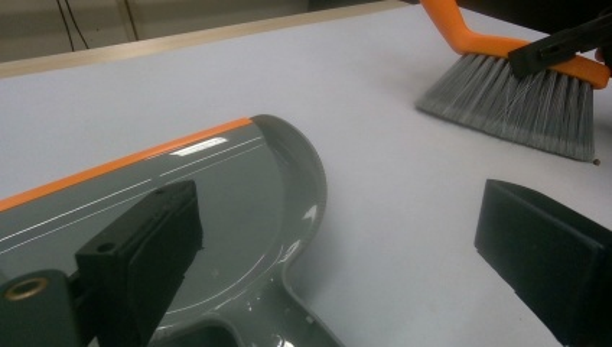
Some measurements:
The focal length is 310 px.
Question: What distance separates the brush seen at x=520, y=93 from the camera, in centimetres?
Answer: It's 26.2 centimetres away.

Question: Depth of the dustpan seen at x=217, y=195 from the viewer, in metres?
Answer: 0.196 metres, roughly.

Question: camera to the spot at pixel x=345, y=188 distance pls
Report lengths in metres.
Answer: That's 0.212 metres.

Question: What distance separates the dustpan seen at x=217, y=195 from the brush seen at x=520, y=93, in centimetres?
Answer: Best guess: 25.9 centimetres.

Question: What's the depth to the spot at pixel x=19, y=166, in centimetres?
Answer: Its depth is about 20.6 centimetres.

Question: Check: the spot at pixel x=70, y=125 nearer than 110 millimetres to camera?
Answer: no

